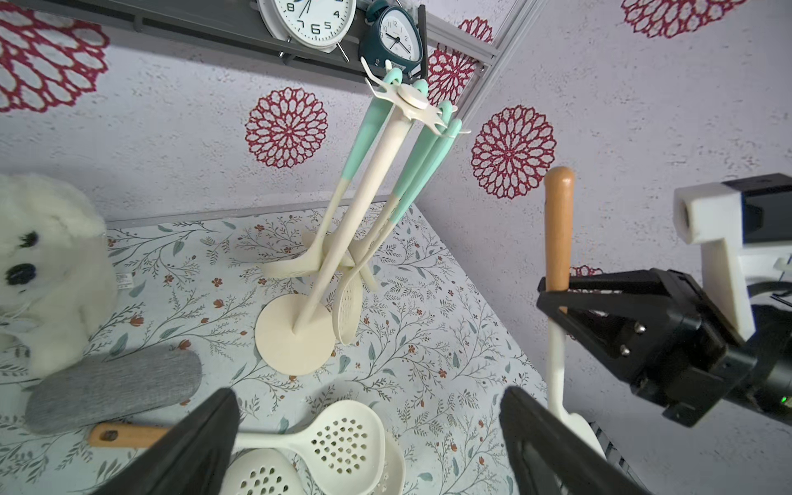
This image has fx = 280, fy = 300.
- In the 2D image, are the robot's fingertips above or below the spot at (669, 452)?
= above
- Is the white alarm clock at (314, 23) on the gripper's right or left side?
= left
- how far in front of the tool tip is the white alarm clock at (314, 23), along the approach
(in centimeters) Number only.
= 33.5
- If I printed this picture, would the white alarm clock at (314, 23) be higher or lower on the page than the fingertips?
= higher
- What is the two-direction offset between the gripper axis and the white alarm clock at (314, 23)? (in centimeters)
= left 7.1 and up 15.9
